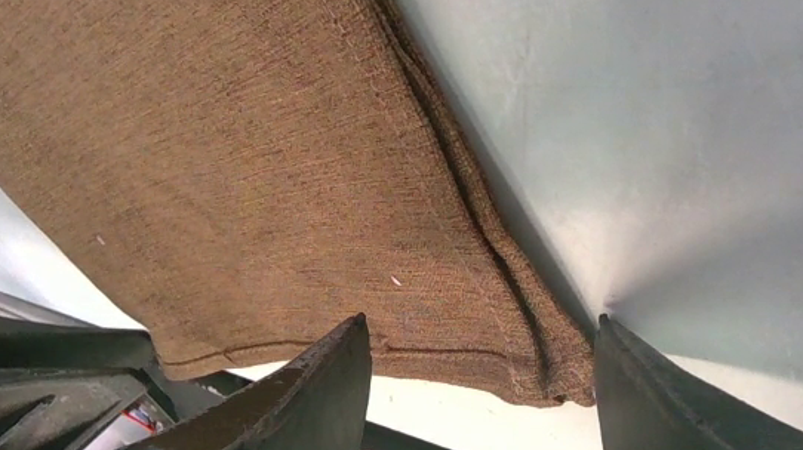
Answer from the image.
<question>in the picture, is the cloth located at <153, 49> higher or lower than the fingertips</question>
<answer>Higher.</answer>
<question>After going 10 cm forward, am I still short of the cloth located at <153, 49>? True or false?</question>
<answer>False.</answer>
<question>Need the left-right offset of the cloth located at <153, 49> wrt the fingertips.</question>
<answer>8.6 cm to the left.</answer>
